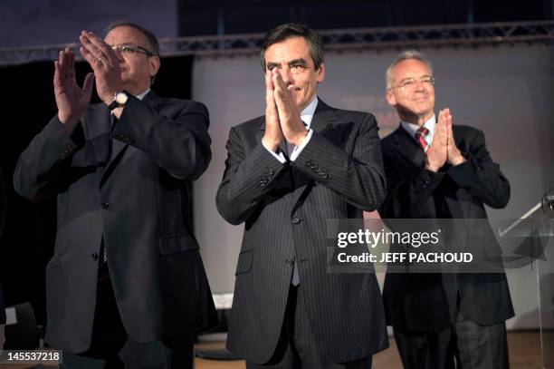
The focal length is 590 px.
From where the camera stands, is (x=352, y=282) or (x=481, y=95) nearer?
(x=352, y=282)

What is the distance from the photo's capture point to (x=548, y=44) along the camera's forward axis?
6.49 meters

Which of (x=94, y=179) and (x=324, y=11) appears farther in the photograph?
(x=324, y=11)

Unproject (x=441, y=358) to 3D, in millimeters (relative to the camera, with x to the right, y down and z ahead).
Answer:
(714, 755, 2568)

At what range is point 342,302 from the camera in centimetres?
188

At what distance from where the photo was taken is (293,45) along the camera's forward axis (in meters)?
2.14

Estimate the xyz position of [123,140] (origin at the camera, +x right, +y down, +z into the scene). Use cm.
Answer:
(-51, -15, 198)

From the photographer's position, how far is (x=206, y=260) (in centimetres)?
679

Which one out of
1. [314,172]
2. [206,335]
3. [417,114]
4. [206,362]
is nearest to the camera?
[314,172]

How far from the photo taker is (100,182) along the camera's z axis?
2090 millimetres

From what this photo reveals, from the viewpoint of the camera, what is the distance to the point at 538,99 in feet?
21.6

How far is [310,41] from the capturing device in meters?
2.18

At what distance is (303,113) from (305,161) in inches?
14.1

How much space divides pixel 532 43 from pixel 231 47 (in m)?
3.37

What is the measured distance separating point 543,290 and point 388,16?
15.6ft

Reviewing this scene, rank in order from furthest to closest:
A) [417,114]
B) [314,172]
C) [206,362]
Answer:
[206,362] → [417,114] → [314,172]

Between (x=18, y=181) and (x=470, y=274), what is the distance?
185 centimetres

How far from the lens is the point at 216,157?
6723 millimetres

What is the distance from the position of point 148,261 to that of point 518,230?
1.43 m

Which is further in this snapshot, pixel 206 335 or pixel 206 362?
pixel 206 335

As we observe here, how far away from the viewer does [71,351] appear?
199 centimetres

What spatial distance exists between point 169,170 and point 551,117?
5719mm

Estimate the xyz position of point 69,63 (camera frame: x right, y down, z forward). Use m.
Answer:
(-0.75, -0.44, 2.13)
